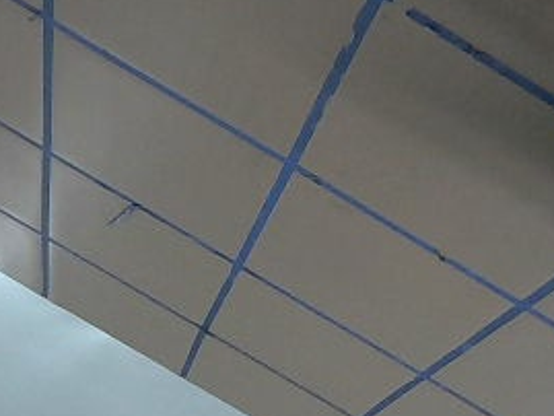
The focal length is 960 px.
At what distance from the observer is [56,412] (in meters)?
2.325

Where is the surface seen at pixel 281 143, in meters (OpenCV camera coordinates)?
(0.004, -0.053, 0.803)

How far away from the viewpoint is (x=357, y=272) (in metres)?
0.919

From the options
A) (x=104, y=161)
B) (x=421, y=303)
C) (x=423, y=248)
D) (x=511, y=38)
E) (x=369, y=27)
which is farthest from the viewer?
(x=104, y=161)

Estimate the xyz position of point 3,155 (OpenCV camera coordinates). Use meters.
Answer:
(-0.302, -0.057, 1.080)

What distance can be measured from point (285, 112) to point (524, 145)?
19.7cm

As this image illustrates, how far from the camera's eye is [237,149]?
84.4 centimetres

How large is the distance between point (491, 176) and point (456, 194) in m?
0.045

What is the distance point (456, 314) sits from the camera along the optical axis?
892mm

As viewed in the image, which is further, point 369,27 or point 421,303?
point 421,303

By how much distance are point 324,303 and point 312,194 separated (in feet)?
0.650

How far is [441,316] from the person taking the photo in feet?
2.970

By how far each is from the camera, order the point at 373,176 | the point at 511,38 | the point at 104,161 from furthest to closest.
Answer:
the point at 104,161 > the point at 373,176 > the point at 511,38

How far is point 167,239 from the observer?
1.061m

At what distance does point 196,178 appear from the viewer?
3.020 feet

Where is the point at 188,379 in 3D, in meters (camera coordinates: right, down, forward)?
(-0.131, 0.255, 1.411)

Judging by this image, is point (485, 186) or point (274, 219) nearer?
point (485, 186)

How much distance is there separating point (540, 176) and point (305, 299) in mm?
394

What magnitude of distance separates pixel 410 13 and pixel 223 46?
0.570 feet

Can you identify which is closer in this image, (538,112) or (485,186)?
(538,112)

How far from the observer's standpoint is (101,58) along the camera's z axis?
83.2cm

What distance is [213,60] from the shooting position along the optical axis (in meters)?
0.759

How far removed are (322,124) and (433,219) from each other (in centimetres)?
12.3
